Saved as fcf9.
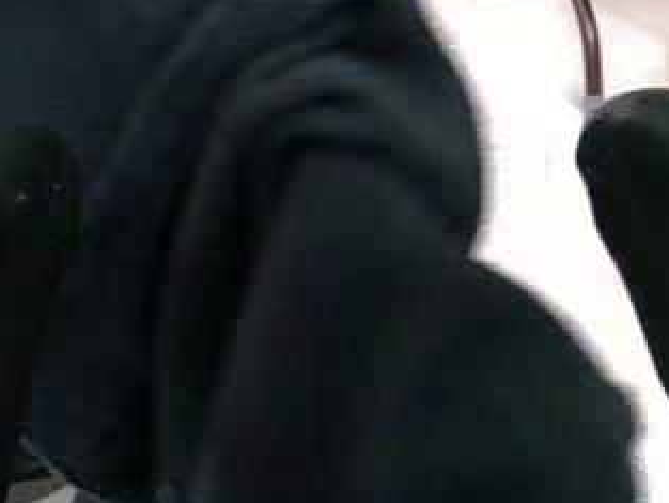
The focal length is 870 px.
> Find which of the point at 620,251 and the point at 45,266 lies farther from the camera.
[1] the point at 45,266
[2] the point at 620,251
[2] the point at 620,251
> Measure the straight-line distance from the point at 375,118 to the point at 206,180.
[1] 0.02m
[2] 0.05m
[1] 0.02m
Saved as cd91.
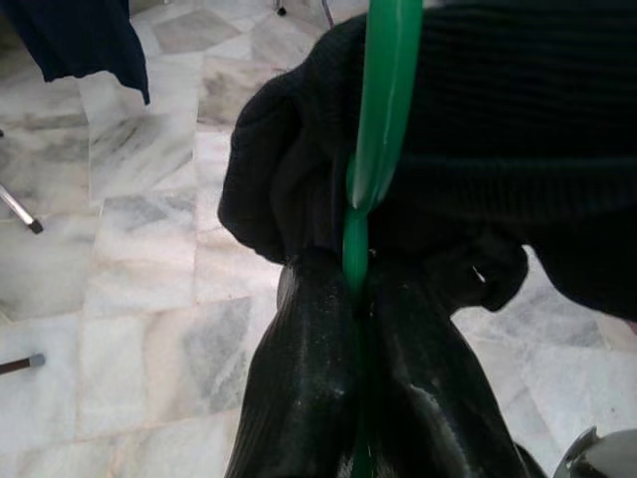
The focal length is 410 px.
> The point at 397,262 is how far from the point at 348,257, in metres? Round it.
0.01m.
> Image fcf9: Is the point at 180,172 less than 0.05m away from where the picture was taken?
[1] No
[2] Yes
[1] No
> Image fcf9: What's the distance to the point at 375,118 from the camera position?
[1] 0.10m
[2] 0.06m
[1] 0.10m
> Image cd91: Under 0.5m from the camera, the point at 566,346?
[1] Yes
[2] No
[2] No
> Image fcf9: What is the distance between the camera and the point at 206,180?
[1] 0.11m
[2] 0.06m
[1] 0.11m
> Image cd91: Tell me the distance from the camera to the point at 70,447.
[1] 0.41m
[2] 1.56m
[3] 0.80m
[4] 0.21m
[3] 0.80m
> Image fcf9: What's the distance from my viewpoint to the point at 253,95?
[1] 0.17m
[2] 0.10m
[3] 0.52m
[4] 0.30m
[2] 0.10m
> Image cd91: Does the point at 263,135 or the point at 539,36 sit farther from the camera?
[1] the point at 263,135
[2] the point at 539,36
[1] the point at 263,135
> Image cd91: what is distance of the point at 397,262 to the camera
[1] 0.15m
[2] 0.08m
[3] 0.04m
[2] 0.08m
